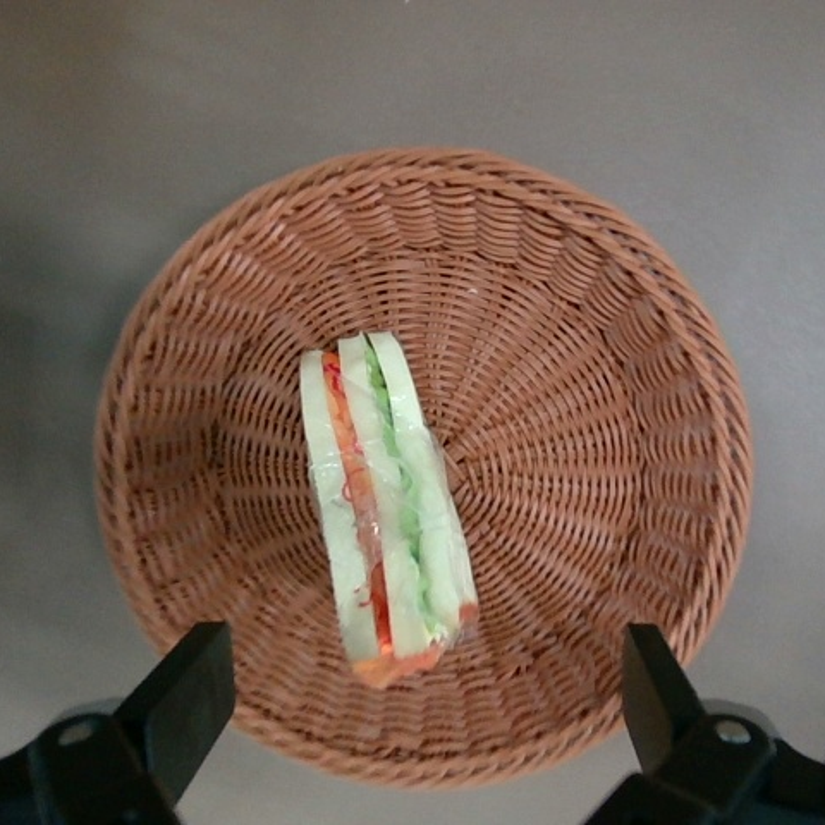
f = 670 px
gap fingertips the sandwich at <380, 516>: 9.9 cm
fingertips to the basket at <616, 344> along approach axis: 17.2 cm
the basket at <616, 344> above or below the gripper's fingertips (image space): above
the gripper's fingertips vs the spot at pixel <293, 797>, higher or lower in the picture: higher
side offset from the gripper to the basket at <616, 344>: right: 7.8 cm
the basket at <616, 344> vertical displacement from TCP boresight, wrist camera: up: 6.2 cm
